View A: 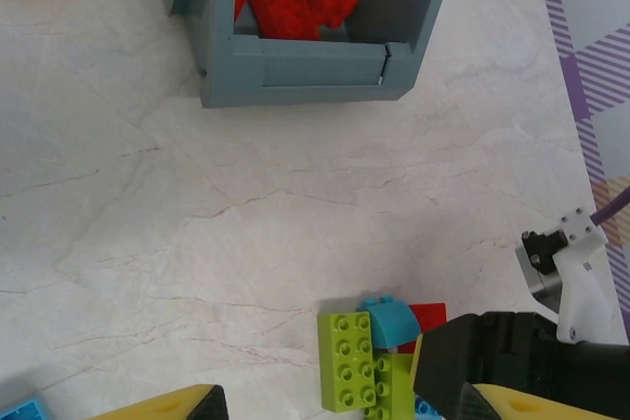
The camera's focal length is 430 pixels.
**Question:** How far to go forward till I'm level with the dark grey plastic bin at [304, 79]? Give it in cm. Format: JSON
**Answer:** {"answer_cm": 21.3}

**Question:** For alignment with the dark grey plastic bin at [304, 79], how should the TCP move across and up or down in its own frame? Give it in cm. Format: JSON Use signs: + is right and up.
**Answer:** {"right_cm": -2.2, "up_cm": 5.1}

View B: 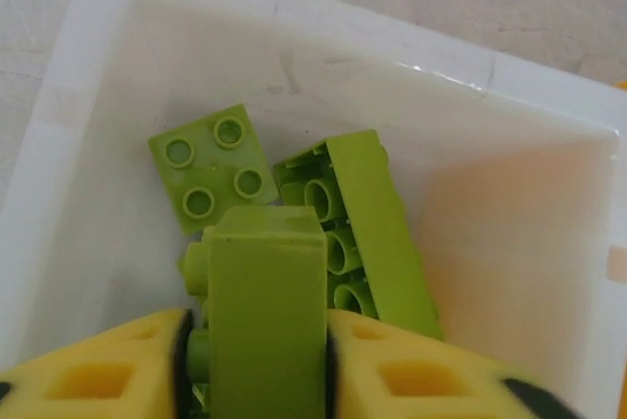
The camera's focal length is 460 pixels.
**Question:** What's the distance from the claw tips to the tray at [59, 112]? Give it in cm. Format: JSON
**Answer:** {"answer_cm": 5.7}

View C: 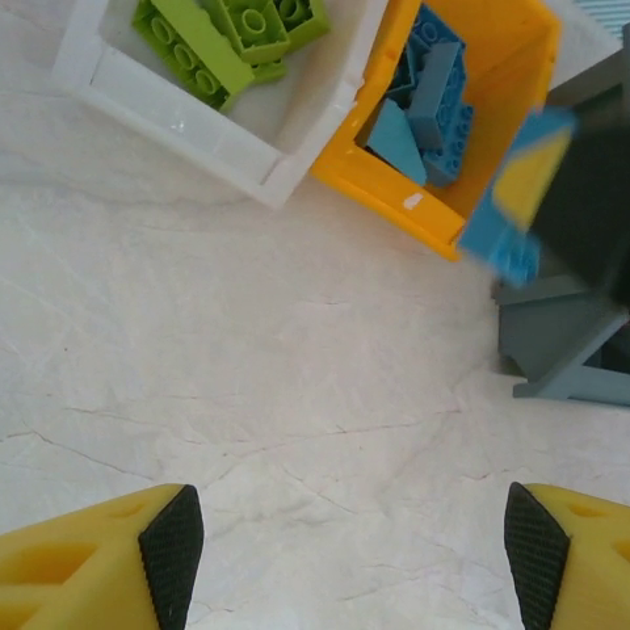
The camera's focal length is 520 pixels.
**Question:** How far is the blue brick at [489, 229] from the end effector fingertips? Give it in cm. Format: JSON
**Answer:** {"answer_cm": 15.1}

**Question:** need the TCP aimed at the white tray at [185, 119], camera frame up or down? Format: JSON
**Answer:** {"answer": "up"}

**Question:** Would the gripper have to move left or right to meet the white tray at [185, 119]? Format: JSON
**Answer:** {"answer": "left"}

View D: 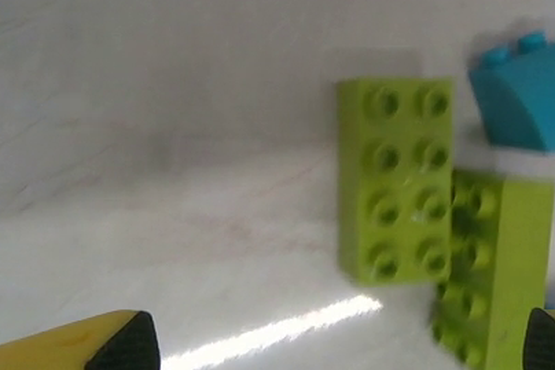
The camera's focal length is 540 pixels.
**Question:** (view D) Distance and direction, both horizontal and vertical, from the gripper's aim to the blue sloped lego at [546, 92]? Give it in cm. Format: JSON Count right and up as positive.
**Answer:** {"right_cm": 6.5, "up_cm": 1.0}

